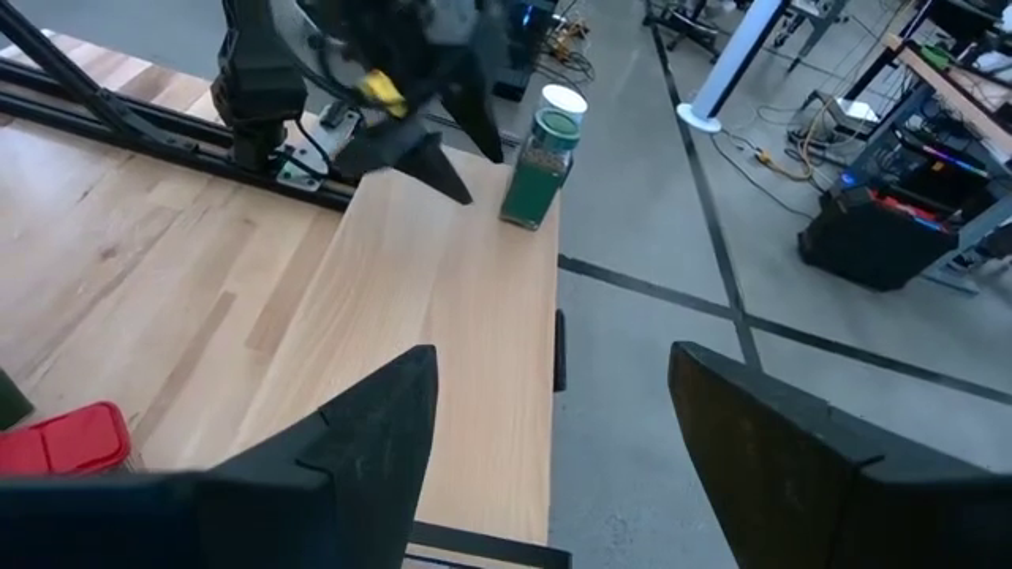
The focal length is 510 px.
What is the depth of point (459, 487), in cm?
32.4
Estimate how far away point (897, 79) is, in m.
3.575
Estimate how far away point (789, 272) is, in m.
2.340
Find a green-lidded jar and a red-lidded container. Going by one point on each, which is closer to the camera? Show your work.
Green-lidded jar: pixel (539, 173), depth ≈ 46.7 cm
Red-lidded container: pixel (75, 444), depth ≈ 32.9 cm
Compare the depths: 32.9 < 46.7
Closer to the camera: red-lidded container
